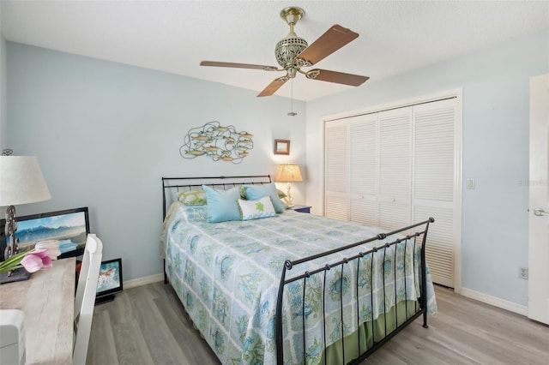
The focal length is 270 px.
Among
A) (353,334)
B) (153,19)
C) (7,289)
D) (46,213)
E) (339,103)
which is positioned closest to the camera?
(7,289)

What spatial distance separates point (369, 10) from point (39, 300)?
103 inches

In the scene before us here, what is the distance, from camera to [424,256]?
85.4 inches

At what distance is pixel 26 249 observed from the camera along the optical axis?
230 centimetres

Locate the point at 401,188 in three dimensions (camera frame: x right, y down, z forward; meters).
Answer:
(1.60, 0.08, 3.35)

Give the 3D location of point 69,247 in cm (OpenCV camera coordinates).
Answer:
(-194, 61, 253)

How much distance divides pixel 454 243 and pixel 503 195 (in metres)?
0.68

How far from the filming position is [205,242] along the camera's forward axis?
217 cm

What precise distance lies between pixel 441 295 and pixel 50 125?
4275 millimetres

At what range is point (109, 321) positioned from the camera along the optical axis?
233 centimetres

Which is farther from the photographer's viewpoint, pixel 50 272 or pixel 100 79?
pixel 100 79

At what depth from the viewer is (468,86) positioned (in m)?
2.73

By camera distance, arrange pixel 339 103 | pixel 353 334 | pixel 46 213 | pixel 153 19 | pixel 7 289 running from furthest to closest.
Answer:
pixel 339 103, pixel 46 213, pixel 153 19, pixel 353 334, pixel 7 289

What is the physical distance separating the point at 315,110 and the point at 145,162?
2.76 m

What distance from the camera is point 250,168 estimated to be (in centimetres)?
395

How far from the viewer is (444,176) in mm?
2957

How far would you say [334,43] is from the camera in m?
1.58

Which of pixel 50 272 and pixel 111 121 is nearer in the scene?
pixel 50 272

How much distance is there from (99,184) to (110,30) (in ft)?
4.88

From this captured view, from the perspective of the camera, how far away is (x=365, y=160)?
3764 millimetres

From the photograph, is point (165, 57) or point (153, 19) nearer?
point (153, 19)

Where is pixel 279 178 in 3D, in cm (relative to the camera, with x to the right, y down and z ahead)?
(7, -6, 408)

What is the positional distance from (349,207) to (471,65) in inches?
86.9
